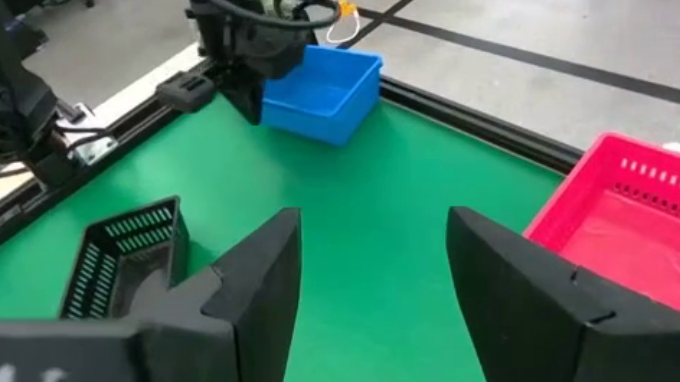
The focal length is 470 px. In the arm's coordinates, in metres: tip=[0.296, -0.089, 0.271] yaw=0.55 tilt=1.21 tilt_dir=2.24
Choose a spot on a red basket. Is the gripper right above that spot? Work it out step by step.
Red basket: at (651, 216)
Where the gripper would land: below the image
Error right in the image ≈ 0.176 m
Error up in the image ≈ 0.174 m
Image right, in the arm's axes = (cos(yaw), sin(yaw)) = (cos(0.55), sin(0.55)) = (0.853, 0.523)
Image up, in the arm's axes = (-sin(yaw), cos(yaw)) = (-0.523, 0.853)
Move = error right × image right + error up × image up = 0.176 × (0.853, 0.523) + 0.174 × (-0.523, 0.853) = (0.059, 0.240) m
Target = tip + move = (0.296, -0.089) + (0.059, 0.240) = (0.355, 0.151) m
Length of the move = √(0.059² + 0.240²) = 0.247 m
Lined up (within 0.02 m)? 0.247 ≥ 0.02, so no
